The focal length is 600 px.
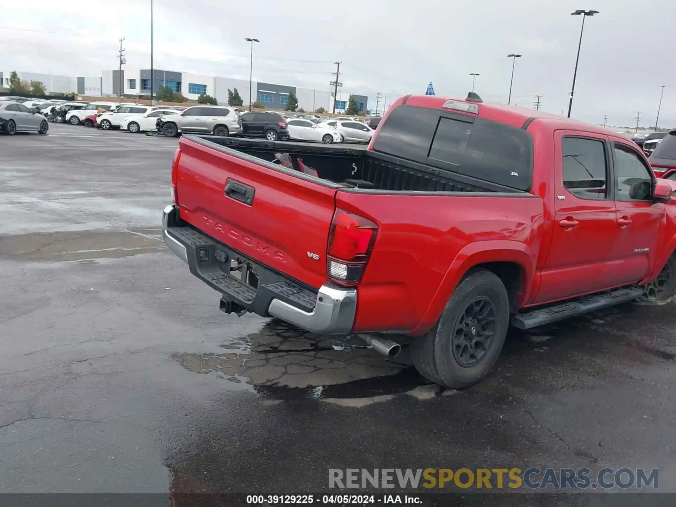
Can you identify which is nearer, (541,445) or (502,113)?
(541,445)

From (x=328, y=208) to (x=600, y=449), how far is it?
230cm

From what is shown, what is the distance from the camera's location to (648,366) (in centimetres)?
516

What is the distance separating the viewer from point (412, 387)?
14.6 ft

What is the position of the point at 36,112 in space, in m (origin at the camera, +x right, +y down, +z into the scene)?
(-18.88, -8.85, 37.31)

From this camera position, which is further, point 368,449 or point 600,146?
point 600,146

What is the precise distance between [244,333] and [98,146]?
68.2 ft

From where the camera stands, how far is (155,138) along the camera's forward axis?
32844mm

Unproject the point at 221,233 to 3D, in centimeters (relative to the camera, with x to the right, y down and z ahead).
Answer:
(-86, -15, 440)

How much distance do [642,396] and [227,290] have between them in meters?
3.25

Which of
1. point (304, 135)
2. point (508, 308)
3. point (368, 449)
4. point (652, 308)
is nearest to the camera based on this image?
point (368, 449)

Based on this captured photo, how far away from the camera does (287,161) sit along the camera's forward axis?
5.31 m

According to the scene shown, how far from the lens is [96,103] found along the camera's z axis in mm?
45312

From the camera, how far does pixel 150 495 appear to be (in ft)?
9.93

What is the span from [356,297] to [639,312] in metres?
4.67

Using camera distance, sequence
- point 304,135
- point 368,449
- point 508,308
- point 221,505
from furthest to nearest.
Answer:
point 304,135 → point 508,308 → point 368,449 → point 221,505

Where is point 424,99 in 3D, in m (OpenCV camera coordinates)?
(0.83, -1.47, 5.71)

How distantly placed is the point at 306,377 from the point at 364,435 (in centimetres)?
86

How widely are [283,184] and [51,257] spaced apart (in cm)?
467

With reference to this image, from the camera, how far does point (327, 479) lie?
3.26m

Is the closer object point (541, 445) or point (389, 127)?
point (541, 445)

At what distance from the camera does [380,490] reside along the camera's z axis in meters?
3.22

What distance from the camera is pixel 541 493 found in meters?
3.31
